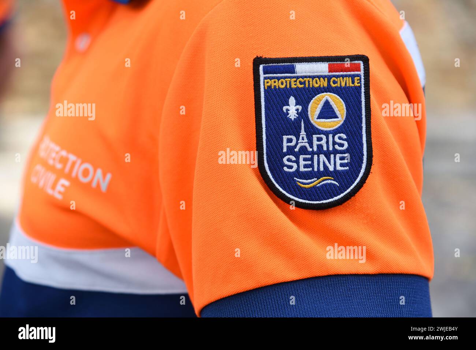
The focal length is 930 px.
How far back from the lens is the blue knit cuff located at x=331, y=299?
A. 60.3 centimeters
B. 192.4 centimeters
C. 130.6 centimeters
D. 88.7 centimeters
A
Assess if the black patch border located at x=260, y=126 is at a larger distance from the camera than the surface at x=47, y=243.
A. No
B. Yes
A
In this picture, how far from the camera is the white patch outline located at x=363, y=132?
A. 61.9 centimeters
B. 35.0 centimeters
C. 194.4 centimeters
D. 109.7 centimeters
A
Report the depth value at the surface at x=190, y=173.
A. 512.6 centimeters
B. 256.7 centimeters
C. 128.6 centimeters
D. 64.4 centimeters
D
